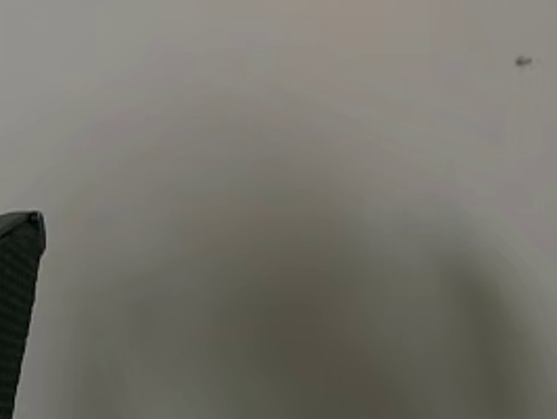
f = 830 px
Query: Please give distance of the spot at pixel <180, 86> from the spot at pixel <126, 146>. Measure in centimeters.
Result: 2.4cm
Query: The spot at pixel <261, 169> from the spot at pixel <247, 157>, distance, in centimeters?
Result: 0.5cm
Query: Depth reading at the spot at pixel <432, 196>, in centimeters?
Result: 20.2cm
